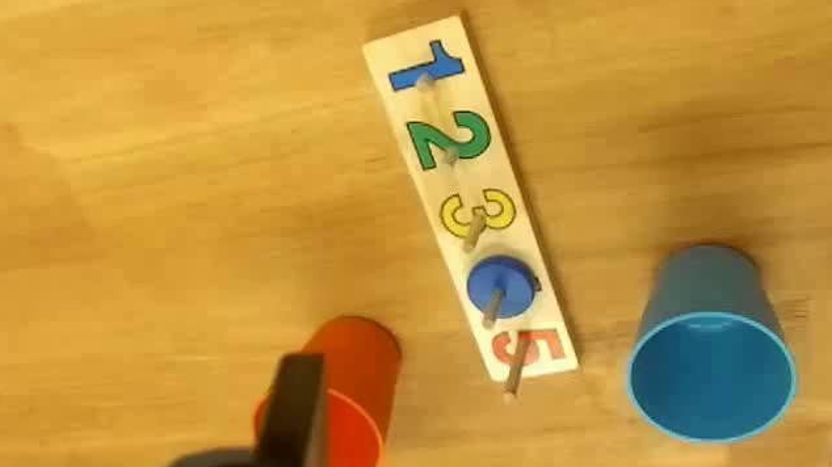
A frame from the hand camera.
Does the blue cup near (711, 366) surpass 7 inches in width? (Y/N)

N

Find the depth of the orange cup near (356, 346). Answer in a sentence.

From where the picture was taken, the orange cup near (356, 346) is about 22 inches away.

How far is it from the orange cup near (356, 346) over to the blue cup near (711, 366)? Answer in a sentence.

The segment joining the orange cup near (356, 346) and the blue cup near (711, 366) has a length of 8 inches.

